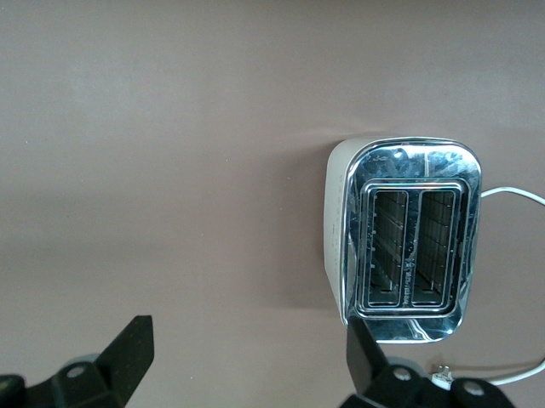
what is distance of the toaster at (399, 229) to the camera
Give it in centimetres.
Depth: 38.2cm.
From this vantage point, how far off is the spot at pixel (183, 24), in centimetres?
That's 49.5cm.
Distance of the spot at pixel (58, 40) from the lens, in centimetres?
Maybe 50.1cm.
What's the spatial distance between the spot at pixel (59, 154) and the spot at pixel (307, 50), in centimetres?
Approximately 43.3cm.
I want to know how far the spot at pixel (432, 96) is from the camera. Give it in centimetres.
About 51.1cm.
